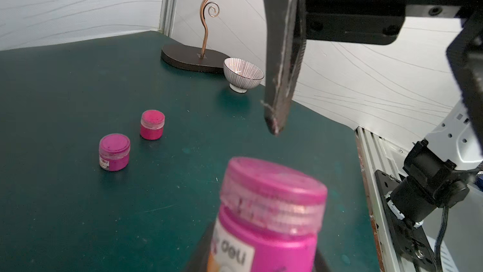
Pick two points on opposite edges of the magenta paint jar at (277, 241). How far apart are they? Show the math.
True span ≈ 3.2 cm
Edges: (213, 231), (316, 248)
Apparent span = √((316 − 213)² + (248 − 231)²) = 104 px
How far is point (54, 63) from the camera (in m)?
0.40
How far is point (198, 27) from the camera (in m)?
0.73
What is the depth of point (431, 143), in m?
0.38
